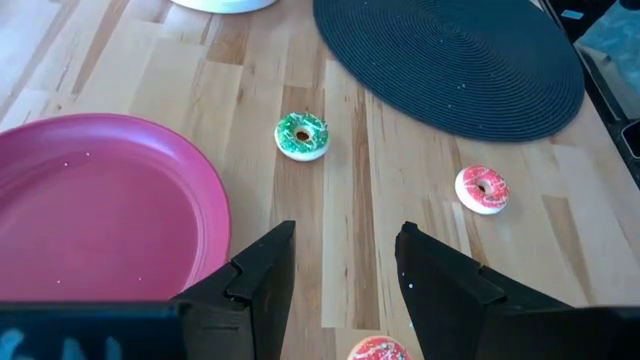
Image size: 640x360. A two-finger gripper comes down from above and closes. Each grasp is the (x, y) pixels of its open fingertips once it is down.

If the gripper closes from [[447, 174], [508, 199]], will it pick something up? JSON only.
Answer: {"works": true}

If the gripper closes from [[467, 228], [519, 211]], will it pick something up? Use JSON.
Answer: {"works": false, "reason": "slips"}

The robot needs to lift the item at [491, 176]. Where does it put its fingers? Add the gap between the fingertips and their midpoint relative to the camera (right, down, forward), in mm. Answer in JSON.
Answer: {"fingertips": [[451, 164], [504, 221]], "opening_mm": 71, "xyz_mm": [149, 9, 310]}

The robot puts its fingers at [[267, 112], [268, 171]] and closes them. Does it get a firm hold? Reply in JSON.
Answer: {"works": false, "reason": "slips"}

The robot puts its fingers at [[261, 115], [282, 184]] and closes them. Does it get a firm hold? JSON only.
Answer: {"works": false, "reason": "slips"}

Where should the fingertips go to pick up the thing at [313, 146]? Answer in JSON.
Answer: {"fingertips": [[264, 134], [338, 150]]}

